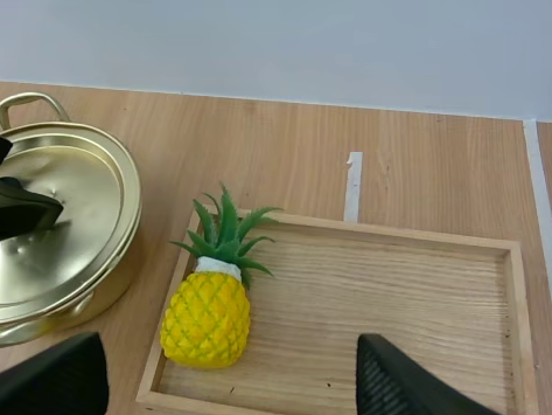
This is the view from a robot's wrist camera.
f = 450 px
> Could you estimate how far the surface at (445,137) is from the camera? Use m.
The camera is 0.434 metres from the surface at (445,137).
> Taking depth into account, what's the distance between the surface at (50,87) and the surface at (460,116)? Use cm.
About 43.5 centimetres apart.
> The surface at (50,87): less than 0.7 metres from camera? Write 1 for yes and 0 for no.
1
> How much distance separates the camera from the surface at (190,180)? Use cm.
Roughly 42.4 centimetres from the viewpoint.
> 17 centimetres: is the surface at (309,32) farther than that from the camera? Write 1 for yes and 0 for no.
1
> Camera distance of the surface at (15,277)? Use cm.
Estimated at 29.9 centimetres.
